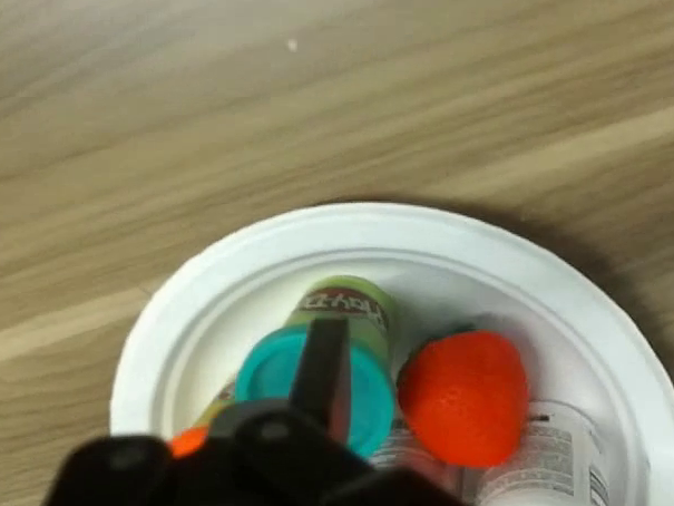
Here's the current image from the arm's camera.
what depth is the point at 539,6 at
248 mm
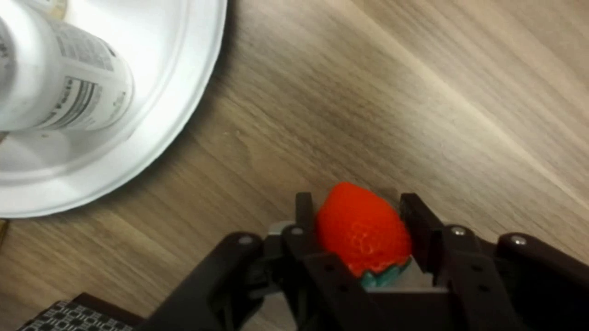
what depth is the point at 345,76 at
170 mm
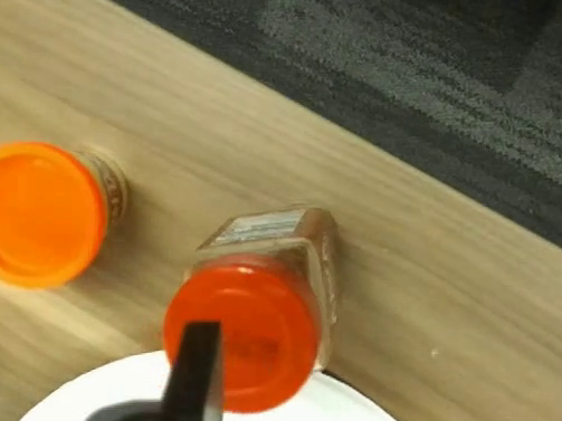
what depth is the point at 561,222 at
1374 mm
